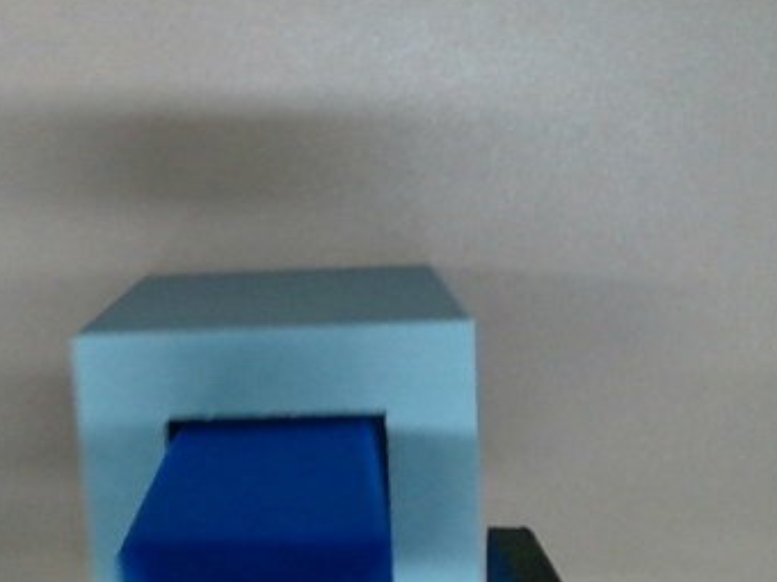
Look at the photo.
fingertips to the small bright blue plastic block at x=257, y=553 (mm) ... 16
